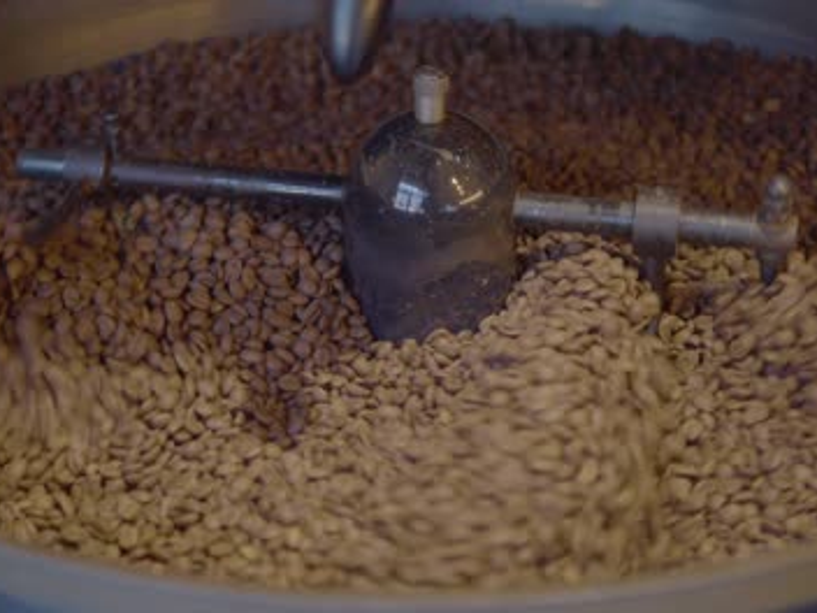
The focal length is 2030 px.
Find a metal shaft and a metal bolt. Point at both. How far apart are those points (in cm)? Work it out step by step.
Metal shaft: pixel (532, 212), depth ≈ 96.1 cm
Metal bolt: pixel (776, 228), depth ≈ 93.6 cm
Difference across the image ≈ 11.1 cm
Depth difference = 96.1 − 93.6 = 2.5 cm
Straight-line distance = √(difference across the image² + depth difference²) = √(11.1² + 2.5²) = 11.4 cm
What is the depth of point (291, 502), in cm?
86.9
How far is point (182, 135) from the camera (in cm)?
111.3
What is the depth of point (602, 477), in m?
0.836
